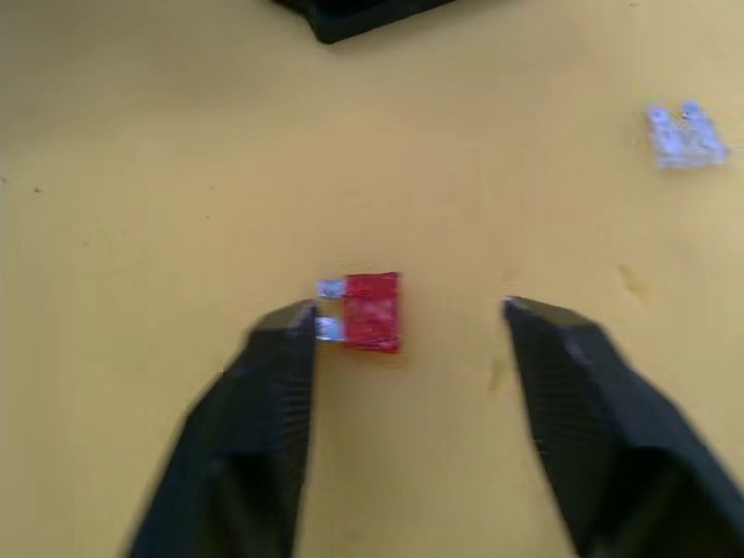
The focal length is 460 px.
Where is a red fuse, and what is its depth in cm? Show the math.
Pixel: (367, 328)
Endpoints: (358, 274), (358, 348)
Size in the image = 348 − 274 = 74 px
Actual size ≈ 1.6 cm
Distance = focal length × actual size ÷ size in the image = 460 × 1.6 ÷ 74 = 9.9 cm
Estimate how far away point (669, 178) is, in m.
0.118
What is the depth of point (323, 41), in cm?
12.1
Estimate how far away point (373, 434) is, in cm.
9.2
